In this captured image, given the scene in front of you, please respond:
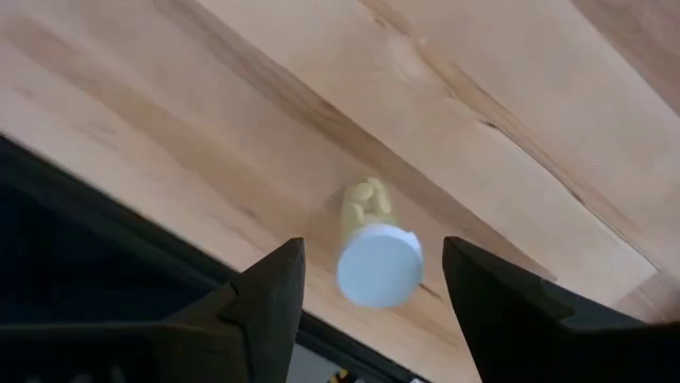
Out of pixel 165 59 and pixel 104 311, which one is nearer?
pixel 165 59

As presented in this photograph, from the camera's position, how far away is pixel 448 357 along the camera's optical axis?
0.651ft

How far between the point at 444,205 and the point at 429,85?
55 mm

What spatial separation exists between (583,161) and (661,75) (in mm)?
44

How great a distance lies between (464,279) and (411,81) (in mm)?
84

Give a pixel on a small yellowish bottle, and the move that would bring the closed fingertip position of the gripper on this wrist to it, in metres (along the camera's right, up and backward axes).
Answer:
[374, 247], offset (-0.002, 0.003, 0.010)

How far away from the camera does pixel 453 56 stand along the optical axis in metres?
0.137

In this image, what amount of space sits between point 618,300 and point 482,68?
15.2cm

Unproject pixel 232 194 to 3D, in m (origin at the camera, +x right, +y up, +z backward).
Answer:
(-0.052, -0.001, -0.155)

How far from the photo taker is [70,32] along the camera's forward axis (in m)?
0.128

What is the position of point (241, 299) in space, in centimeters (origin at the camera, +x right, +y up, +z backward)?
(-2.0, -2.0, -6.6)

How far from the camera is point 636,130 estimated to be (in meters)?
0.151

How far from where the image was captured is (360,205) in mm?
137

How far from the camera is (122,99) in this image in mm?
138

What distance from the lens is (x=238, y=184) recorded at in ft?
0.504

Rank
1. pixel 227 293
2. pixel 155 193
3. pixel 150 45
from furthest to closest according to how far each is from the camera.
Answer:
pixel 155 193, pixel 150 45, pixel 227 293

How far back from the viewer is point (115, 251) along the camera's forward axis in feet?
0.528

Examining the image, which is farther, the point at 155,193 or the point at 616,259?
the point at 616,259
